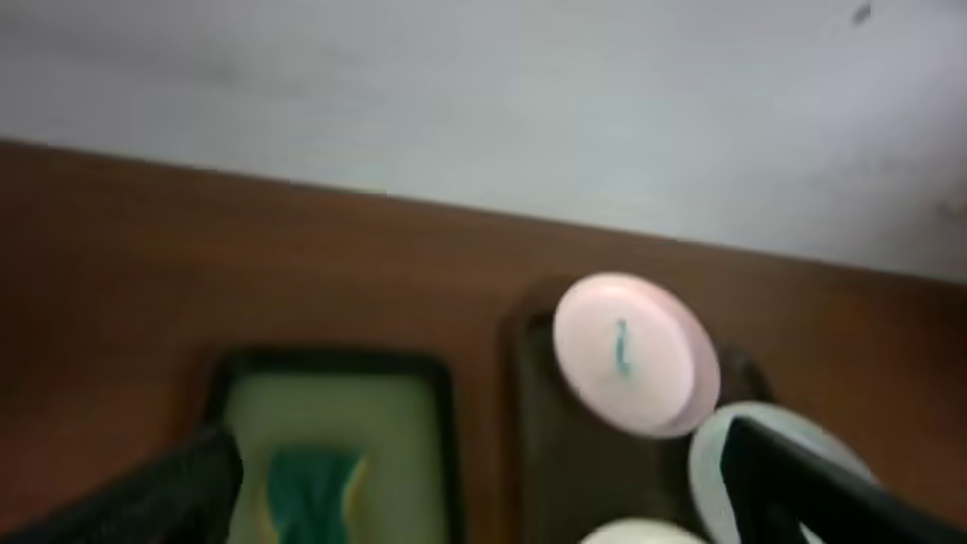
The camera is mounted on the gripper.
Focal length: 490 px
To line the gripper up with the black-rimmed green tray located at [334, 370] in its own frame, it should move 5 inches left and 8 inches down.
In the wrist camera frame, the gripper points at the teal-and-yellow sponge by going down.
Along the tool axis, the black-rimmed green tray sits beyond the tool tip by 11 inches.
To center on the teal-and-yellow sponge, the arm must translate left.
